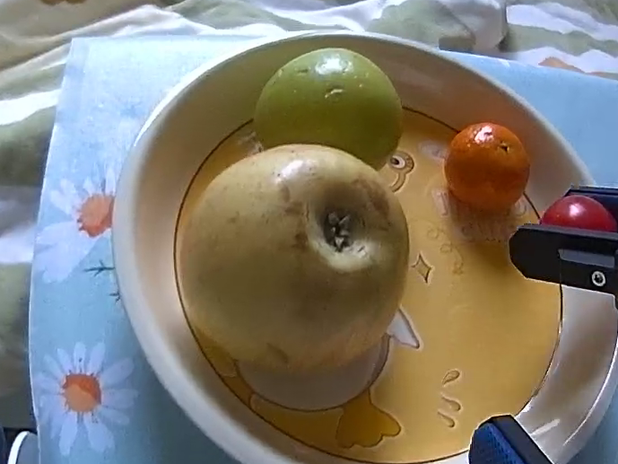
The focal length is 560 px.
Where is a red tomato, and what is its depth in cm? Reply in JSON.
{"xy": [578, 214], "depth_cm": 16.3}
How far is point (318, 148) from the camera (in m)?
0.16
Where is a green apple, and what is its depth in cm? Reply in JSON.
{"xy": [328, 103], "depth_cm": 18.6}
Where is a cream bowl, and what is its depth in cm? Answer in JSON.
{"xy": [146, 283], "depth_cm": 17.2}
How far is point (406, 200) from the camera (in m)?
0.23
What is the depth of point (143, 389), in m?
0.19
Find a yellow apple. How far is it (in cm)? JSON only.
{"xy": [294, 256], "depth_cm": 14.2}
